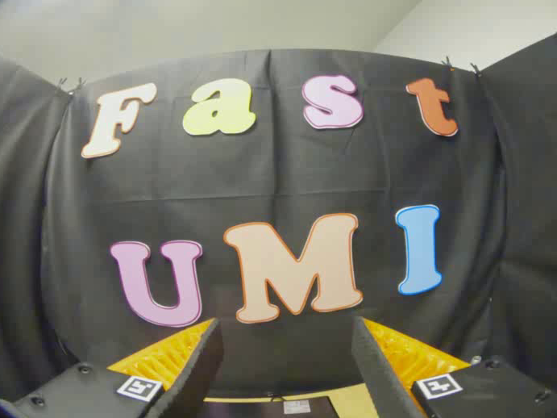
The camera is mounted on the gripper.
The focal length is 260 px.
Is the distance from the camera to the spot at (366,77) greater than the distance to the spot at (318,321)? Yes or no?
yes

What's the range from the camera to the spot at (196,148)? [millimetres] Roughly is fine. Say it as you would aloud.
seven hundred twenty-eight millimetres

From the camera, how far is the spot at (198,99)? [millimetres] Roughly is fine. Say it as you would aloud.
seven hundred fifty-five millimetres

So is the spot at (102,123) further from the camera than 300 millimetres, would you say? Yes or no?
yes

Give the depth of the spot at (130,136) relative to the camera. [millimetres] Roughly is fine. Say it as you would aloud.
seven hundred twenty-five millimetres

